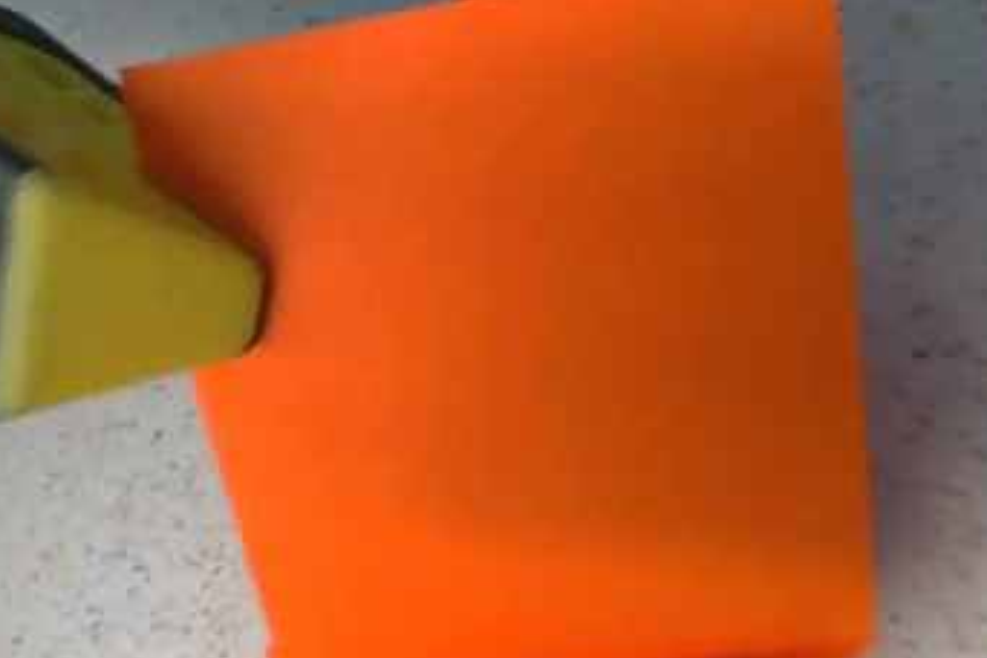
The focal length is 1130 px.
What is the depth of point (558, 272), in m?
0.160
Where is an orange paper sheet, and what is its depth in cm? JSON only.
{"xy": [538, 422], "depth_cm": 16.7}
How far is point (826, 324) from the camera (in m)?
0.158
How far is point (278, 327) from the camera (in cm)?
16.9
